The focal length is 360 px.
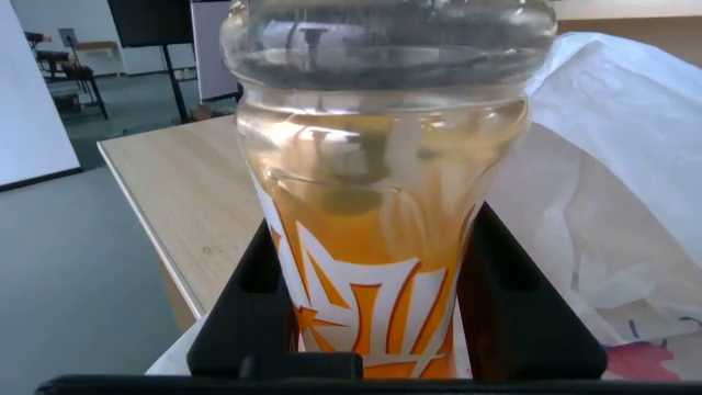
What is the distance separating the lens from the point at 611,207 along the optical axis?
24.7 centimetres

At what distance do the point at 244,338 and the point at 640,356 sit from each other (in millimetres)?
218

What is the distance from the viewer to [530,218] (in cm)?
27.8

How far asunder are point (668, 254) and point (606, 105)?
0.334 feet

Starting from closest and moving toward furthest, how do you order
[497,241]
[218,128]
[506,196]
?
[497,241], [506,196], [218,128]

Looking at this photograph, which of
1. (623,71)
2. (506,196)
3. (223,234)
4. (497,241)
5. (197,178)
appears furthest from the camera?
(197,178)

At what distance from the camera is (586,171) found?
251 mm

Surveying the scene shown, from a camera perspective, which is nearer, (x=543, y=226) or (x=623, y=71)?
(x=623, y=71)

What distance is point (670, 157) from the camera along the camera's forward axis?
176 mm

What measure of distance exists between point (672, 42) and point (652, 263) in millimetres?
293

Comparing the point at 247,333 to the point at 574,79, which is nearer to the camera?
the point at 247,333

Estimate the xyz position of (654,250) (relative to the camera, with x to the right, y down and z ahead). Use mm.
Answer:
(190, 31, 224)

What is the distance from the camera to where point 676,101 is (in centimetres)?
17.4

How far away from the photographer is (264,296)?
0.082 meters

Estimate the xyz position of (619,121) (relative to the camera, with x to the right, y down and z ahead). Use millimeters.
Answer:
(143, -42, 190)

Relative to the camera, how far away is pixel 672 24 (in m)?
0.369

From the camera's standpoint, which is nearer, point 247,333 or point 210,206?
point 247,333

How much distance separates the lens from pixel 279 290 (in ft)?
0.278

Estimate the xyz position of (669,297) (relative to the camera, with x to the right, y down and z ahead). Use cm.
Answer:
(19.0, 5.8, 21.3)

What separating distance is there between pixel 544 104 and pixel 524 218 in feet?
0.311

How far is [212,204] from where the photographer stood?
0.393 metres

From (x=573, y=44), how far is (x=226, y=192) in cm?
35.0

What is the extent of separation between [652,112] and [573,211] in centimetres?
10.9
